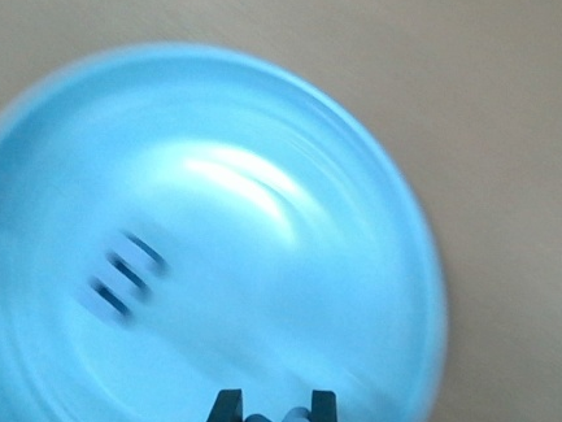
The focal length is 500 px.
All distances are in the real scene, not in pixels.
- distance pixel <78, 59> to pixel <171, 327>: 120 mm
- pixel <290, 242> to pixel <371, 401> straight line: 71 mm
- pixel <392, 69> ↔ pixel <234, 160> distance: 72 mm
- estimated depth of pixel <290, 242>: 200 mm
